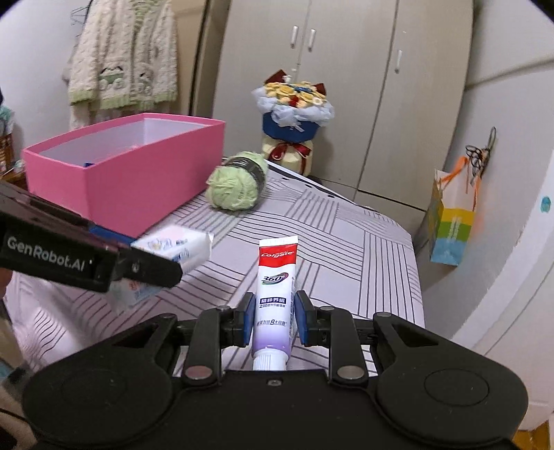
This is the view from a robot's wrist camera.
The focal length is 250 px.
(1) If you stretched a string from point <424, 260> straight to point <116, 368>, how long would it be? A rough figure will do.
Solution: Around 113 centimeters
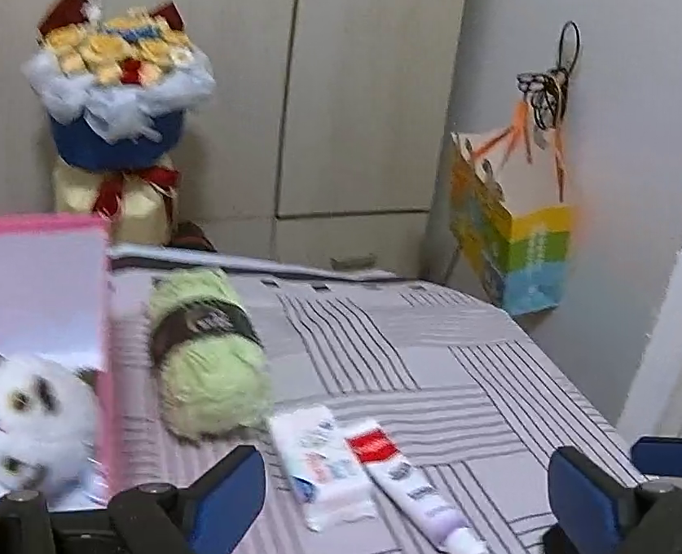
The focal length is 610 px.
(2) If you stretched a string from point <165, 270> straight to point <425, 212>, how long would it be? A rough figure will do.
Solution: Around 82 centimeters
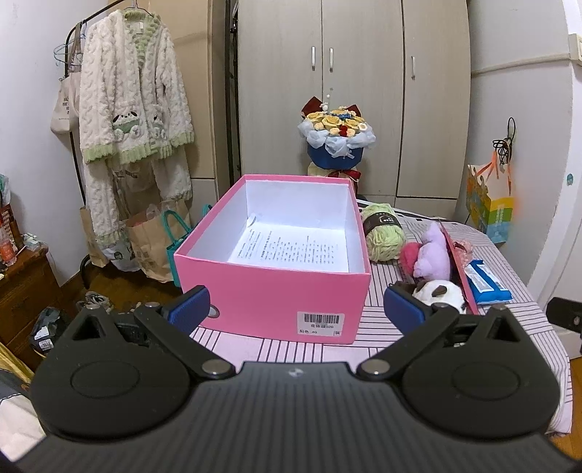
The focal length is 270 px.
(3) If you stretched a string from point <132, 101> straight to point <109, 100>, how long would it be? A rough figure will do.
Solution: Around 10 centimeters
